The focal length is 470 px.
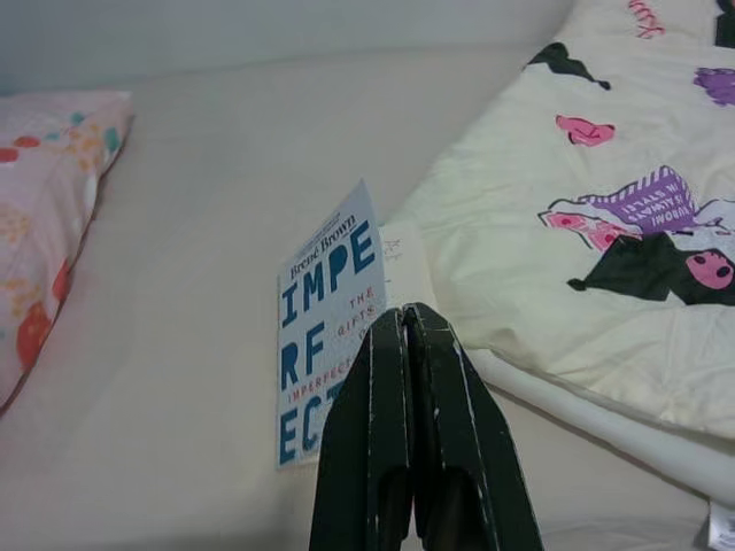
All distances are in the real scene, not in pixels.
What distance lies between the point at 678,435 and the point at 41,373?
1.858ft

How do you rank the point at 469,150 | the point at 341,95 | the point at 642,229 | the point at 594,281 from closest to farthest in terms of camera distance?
the point at 594,281
the point at 642,229
the point at 469,150
the point at 341,95

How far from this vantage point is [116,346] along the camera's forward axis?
0.493 meters

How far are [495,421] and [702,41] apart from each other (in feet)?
3.079

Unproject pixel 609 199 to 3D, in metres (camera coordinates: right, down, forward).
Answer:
(0.241, -0.080, 0.484)

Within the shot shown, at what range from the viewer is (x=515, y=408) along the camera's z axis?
385mm

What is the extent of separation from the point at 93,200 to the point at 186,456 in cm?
40.0

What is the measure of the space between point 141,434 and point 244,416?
9.5 centimetres

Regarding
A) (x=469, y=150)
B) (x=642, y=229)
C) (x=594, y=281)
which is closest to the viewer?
(x=594, y=281)

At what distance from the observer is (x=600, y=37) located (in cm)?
77.3

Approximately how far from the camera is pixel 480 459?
0.216ft

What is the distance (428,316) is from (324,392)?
27.3 cm

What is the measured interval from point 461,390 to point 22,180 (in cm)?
65.1

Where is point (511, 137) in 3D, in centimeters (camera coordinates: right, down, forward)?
(16.1, -16.2, 54.9)

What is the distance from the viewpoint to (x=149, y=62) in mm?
914

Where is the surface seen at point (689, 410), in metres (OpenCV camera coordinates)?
(0.220, 0.093, 0.330)

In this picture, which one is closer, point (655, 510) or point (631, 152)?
point (655, 510)

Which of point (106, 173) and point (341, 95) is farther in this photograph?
point (341, 95)

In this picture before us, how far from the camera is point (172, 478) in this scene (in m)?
0.394

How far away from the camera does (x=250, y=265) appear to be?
55.9 centimetres

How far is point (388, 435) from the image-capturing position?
70 mm

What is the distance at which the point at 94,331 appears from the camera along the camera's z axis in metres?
0.507

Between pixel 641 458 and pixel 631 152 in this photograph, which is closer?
pixel 641 458
